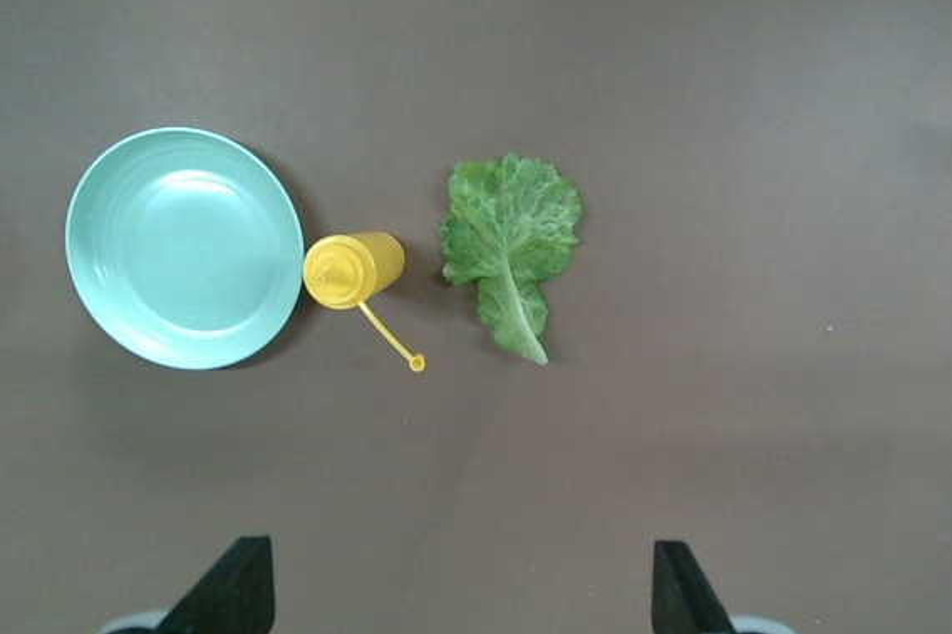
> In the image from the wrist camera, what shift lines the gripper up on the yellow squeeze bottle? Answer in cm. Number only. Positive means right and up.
(-8.4, +6.2)
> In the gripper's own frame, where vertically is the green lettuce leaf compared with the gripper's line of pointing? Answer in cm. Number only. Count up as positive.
+8.1
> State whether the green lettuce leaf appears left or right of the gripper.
right
